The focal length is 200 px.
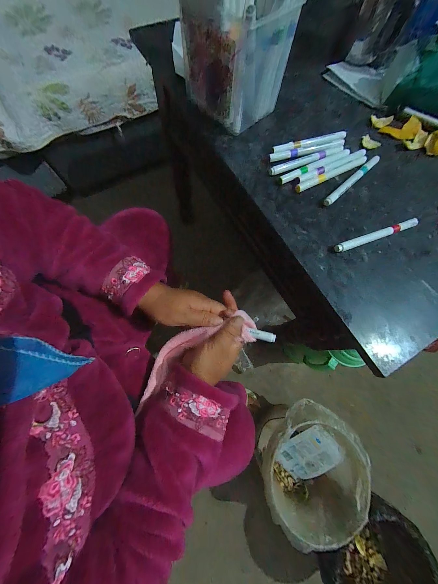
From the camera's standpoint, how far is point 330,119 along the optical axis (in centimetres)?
36.3

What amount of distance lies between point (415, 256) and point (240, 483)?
0.902m

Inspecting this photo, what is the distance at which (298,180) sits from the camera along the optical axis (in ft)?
0.989

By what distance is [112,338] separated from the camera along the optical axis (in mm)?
283

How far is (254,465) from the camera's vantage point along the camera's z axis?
74.1 centimetres

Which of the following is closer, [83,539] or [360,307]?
[83,539]

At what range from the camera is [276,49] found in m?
0.268

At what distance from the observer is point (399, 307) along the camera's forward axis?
0.853 feet

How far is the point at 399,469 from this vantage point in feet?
2.327

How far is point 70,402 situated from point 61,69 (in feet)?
3.289

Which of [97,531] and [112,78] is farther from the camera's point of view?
[112,78]

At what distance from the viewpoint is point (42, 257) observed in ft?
0.867

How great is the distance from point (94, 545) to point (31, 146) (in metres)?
1.005

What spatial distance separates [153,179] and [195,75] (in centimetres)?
77.2

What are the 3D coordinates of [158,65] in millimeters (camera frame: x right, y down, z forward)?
(-123, -462, 398)

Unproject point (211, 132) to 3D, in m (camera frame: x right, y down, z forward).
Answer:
(-0.013, -0.280, 0.342)

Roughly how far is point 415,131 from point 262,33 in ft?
1.057

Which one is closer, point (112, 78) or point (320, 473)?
point (320, 473)

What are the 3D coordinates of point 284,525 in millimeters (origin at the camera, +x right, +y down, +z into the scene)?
(151, 539, 451)

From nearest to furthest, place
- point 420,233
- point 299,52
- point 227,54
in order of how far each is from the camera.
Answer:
point 227,54
point 420,233
point 299,52

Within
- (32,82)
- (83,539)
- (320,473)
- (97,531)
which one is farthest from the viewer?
(32,82)

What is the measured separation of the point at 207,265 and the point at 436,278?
0.968m

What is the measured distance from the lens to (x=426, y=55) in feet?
1.052
